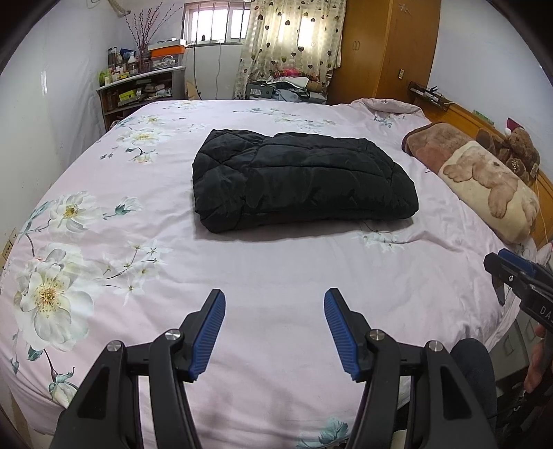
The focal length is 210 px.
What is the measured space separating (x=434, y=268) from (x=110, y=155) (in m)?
0.878

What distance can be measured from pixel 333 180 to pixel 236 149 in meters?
0.191

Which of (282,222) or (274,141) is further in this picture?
(274,141)

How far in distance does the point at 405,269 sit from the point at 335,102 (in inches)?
76.02

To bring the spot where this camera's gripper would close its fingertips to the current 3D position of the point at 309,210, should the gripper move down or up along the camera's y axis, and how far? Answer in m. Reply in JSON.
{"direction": "up", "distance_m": 0.079}

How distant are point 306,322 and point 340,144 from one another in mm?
395

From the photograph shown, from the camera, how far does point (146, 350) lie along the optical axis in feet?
0.223

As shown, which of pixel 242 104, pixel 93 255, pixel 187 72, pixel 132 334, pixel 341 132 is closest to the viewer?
pixel 132 334

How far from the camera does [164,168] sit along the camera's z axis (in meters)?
0.458

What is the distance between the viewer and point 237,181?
33.0 cm

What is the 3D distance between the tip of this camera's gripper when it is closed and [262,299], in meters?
0.159

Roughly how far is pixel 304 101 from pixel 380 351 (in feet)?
6.136

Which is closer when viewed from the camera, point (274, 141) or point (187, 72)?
point (274, 141)

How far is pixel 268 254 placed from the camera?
0.336 meters

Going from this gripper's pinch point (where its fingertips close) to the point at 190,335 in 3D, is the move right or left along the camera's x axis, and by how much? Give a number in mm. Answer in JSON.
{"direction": "left", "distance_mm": 34}

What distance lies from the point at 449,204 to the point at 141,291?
0.861 meters

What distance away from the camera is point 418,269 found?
0.347m

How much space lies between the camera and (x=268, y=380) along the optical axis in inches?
8.13

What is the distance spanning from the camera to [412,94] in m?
1.136

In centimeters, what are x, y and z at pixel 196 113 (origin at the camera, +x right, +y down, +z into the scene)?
(-34.3, -55.8, 79.7)

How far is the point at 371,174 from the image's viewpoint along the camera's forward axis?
387 millimetres

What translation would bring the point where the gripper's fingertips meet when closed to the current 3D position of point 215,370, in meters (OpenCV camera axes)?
(-0.066, 0.120, 0.076)

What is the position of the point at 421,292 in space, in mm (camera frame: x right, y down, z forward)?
(272, 101, 311)

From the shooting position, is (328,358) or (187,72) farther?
(187,72)

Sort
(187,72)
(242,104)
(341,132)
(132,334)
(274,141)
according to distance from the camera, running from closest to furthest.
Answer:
1. (132,334)
2. (274,141)
3. (341,132)
4. (242,104)
5. (187,72)

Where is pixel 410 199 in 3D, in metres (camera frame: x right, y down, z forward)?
(0.320, -0.087, 0.413)

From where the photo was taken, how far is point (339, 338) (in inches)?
3.46
